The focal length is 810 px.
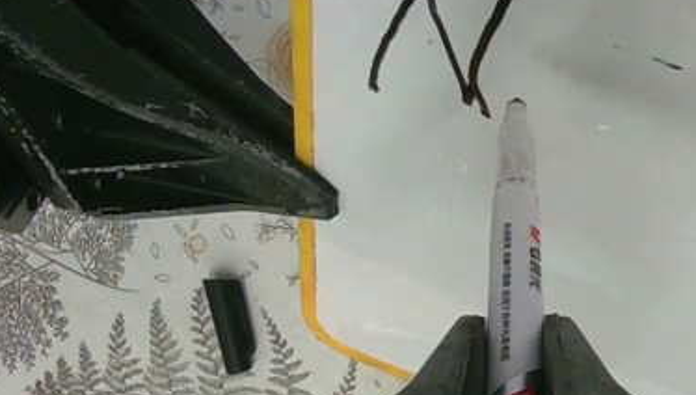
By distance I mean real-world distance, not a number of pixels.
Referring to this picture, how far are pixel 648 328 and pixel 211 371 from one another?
0.650ft

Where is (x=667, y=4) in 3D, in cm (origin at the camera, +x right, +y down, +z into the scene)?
(6.8, -4.2, 16.5)

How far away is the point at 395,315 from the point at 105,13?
0.14 meters

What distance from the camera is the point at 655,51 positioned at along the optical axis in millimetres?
173

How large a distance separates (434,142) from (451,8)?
0.149ft

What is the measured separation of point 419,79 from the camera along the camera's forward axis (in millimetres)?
213

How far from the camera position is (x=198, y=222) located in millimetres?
367

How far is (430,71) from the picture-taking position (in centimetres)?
20.9

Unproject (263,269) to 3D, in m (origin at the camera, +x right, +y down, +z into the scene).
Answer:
(-0.034, 0.031, 0.360)

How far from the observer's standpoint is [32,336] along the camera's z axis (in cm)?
38.3

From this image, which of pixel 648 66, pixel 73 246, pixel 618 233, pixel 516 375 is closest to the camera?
pixel 516 375

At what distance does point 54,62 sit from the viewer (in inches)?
8.63

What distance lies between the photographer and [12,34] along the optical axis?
0.21m

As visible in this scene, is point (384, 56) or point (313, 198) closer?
point (384, 56)

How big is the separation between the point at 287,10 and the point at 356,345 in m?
0.15

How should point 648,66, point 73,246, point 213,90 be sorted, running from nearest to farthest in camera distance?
point 648,66
point 213,90
point 73,246

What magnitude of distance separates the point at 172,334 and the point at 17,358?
0.230 ft

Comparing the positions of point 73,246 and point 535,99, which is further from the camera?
point 73,246

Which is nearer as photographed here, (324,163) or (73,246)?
(324,163)

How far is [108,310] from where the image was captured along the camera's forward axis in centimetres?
37.5

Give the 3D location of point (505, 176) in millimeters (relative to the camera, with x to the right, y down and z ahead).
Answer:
(32, -4, 159)

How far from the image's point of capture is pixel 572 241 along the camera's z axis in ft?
0.76

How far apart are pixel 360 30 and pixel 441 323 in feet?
0.40
